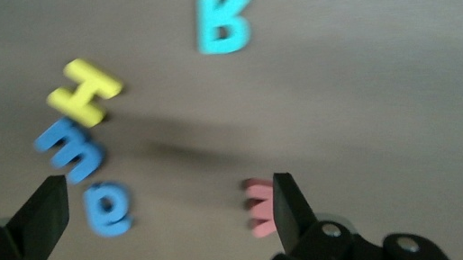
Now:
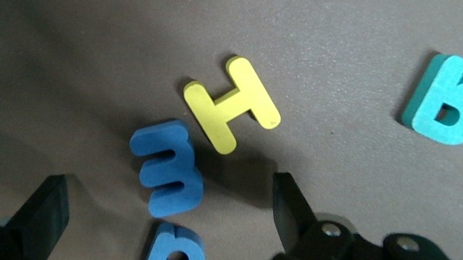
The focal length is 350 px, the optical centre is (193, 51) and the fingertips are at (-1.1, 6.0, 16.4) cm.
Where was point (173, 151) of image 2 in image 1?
[70, 136]
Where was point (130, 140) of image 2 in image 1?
[35, 143]
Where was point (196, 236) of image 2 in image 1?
[115, 182]
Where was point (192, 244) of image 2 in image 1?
[111, 188]
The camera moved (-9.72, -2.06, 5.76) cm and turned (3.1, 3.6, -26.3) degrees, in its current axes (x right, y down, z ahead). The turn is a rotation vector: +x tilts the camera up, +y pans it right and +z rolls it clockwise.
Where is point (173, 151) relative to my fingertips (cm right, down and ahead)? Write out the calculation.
Same point in image 1: (70, 136)
Lens distortion: small
Corrected for the turn = (70, 136) rotated by (-3.1, -3.6, 26.3) degrees = (13, 87)
Parallax in x = 13 - 173 = -160 px
Pixels from centre = 13 - 193 = -180 px
Depth = (focal length × move right - pixels from centre × move ahead) / parallax = (350 × (-9.72) - (-180) × 5.76) / (-160) = (-3402 - (-1036.8)) / (-160) = -2365.2 / (-160) = 14.8 cm
Right of the camera = (x - centre x) × depth / focal length = (173 - 193) × 14.8 / 350 = -0.8 cm
Down from the camera = (y - centre y) × depth / focal length = (151 - 51) × 14.8 / 350 = 4.2 cm
Offset = (right, down, depth) - fingertips = (-0.8, 4.2, 14.8) - (-1.1, 6.0, 16.4) = (0.3, -1.8, -1.6) cm
Between the fingers? no
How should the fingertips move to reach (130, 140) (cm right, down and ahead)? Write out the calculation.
Same point in image 1: (35, 143)
Lens distortion: small
Corrected for the turn = (35, 143) rotated by (-3.1, -3.6, 26.3) degrees = (-24, 78)
Parallax in x = -24 - 130 = -154 px
Pixels from centre = -24 - 193 = -217 px
Depth = (focal length × move right - pixels from centre × move ahead) / parallax = (350 × (-9.72) - (-217) × 5.76) / (-154) = (-3402 - (-1249.92)) / (-154) = -2152.08 / (-154) = 14.0 cm
Right of the camera = (x - centre x) × depth / focal length = (130 - 193) × 14.0 / 350 = -2.5 cm
Down from the camera = (y - centre y) × depth / focal length = (140 - 51) × 14.0 / 350 = 3.6 cm
Offset = (right, down, depth) - fingertips = (-2.5, 3.6, 14.0) - (-1.1, 6.0, 16.4) = (-1.4, -2.4, -2.4) cm
Between the fingers? no
